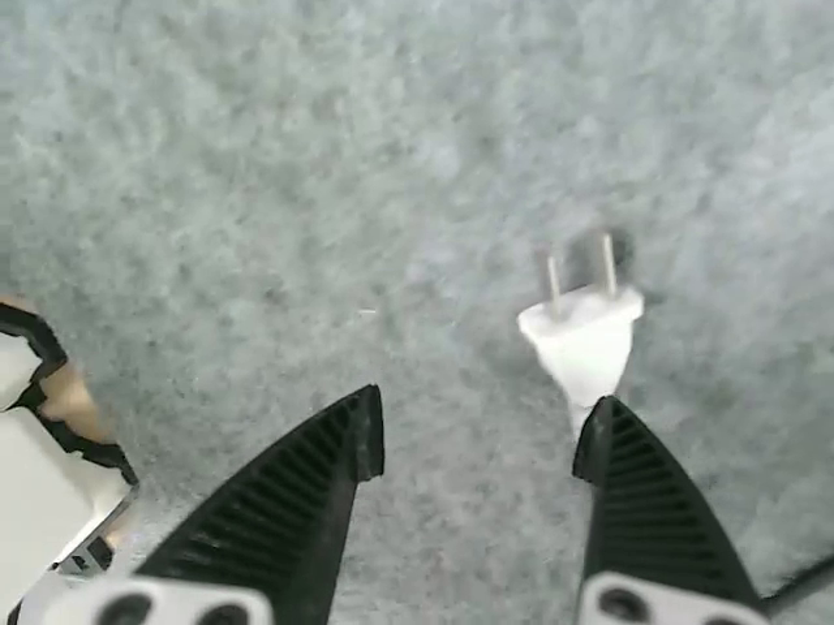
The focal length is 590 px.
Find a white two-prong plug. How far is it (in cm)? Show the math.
Location: (583, 335)
Edges: (537, 354), (644, 300)
Span in the image = √((644 − 537)² + (354 − 300)²) = 120 px
Real span ≈ 2.7 cm
Depth = focal length × real span ÷ span in the image = 590 × 2.7 ÷ 120 = 13.3 cm
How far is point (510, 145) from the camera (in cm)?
12.2
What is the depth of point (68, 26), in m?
0.13
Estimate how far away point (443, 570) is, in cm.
19.9
